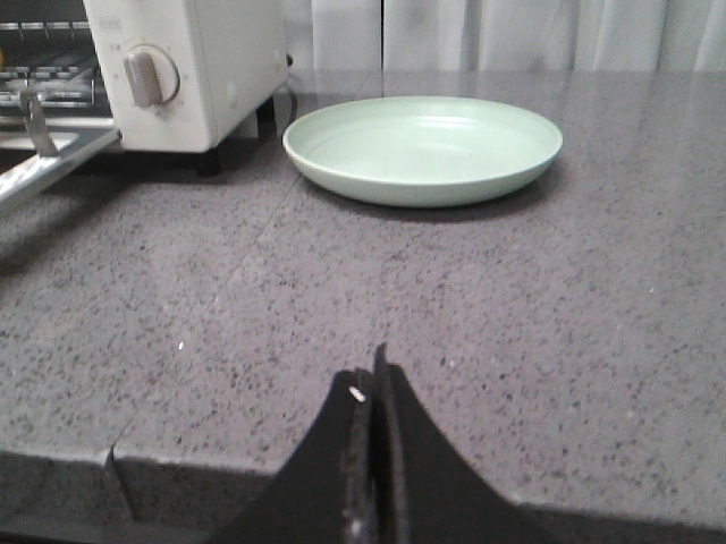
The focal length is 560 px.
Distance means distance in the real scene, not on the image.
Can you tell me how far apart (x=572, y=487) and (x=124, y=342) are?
188mm

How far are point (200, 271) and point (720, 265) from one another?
271mm

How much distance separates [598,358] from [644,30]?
570 mm

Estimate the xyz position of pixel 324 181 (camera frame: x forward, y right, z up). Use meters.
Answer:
(0.354, -0.022, 0.049)

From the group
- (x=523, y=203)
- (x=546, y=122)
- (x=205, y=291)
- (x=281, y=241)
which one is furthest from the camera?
(x=546, y=122)

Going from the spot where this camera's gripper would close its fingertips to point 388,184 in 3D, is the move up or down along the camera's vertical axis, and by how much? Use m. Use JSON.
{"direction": "up", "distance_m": 0.075}

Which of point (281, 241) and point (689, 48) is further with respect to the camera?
point (689, 48)

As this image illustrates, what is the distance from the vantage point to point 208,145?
14.80 inches

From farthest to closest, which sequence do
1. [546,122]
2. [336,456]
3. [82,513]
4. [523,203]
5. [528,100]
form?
[528,100], [546,122], [523,203], [82,513], [336,456]

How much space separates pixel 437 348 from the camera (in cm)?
23.9

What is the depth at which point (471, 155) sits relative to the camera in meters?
0.420

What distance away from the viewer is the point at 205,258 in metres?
0.309

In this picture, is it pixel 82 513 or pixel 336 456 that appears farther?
pixel 82 513

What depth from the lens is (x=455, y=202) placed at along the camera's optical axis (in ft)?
1.111

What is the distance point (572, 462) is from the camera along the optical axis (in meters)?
0.187

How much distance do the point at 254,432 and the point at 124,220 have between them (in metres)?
0.206

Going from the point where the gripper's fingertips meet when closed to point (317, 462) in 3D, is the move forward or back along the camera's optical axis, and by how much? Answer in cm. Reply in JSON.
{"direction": "back", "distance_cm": 3.8}

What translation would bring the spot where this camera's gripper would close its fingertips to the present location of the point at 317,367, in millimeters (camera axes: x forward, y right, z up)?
(114, -20, -13)

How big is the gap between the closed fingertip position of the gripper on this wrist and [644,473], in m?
0.117

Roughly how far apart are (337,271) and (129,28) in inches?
7.82

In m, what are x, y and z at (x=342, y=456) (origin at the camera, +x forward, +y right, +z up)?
(0.080, -0.003, -0.028)

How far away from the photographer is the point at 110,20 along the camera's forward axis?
0.341 meters

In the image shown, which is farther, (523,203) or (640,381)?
(523,203)

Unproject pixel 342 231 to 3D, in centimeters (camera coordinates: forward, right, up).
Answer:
(33.4, -1.0, 1.6)

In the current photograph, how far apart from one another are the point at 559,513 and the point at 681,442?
0.055m

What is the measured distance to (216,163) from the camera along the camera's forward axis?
0.408 meters

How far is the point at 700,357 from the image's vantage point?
0.230 metres
